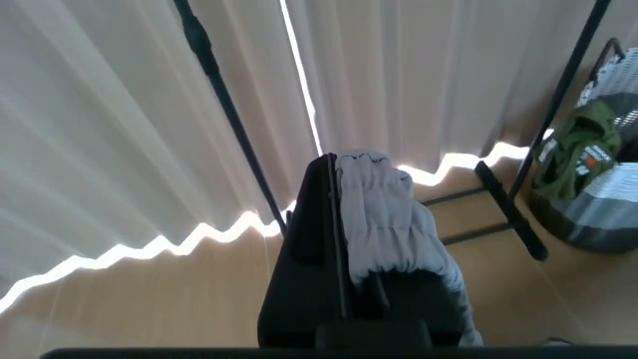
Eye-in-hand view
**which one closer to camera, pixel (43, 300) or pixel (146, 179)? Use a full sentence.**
From the camera's viewpoint, the closer of pixel (43, 300) and pixel (146, 179) is pixel (146, 179).

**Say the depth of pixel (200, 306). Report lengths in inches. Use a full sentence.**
Pixel (200, 306) lies at roughly 43.7 in from the camera.

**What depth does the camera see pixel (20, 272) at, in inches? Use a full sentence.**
Measured from the camera, pixel (20, 272) is 49.1 in away.

